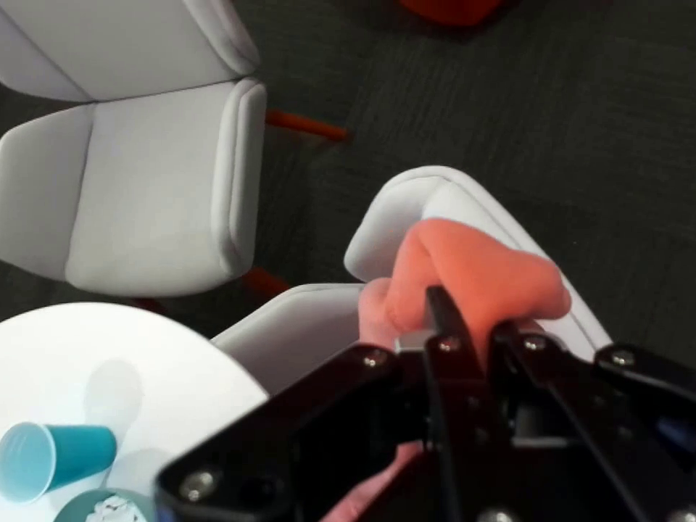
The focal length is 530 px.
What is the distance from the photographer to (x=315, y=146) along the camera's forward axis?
1687 millimetres

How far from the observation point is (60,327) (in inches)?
31.36

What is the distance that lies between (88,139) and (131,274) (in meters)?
0.412

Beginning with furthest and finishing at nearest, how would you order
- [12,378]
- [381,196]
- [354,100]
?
[354,100] → [12,378] → [381,196]

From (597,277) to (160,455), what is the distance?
3.641 feet

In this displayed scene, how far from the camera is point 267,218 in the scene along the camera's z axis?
1683 millimetres

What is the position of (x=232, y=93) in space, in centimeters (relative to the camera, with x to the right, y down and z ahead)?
(-23.3, -33.8, 108.3)

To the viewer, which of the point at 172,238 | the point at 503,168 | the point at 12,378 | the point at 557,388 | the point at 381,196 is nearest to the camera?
the point at 557,388

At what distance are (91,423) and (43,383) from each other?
0.107m

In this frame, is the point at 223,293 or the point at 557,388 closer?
the point at 557,388

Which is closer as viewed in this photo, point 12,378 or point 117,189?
point 12,378

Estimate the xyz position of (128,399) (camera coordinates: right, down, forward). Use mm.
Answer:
(-306, 194, 750)

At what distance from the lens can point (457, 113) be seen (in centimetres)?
156.4

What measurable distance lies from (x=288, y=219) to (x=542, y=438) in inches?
62.29

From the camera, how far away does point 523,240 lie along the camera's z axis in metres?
0.538

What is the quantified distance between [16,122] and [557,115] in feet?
6.890

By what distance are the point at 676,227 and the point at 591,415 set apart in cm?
145.6

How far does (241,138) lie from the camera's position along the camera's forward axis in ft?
3.358

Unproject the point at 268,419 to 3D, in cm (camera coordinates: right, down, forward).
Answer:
(-1.5, 3.0, 10.0)

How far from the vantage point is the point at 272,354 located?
3.157ft

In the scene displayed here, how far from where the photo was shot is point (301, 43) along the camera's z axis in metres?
1.788

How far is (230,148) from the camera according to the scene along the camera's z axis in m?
1.011

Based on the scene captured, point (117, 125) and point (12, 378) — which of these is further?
point (117, 125)
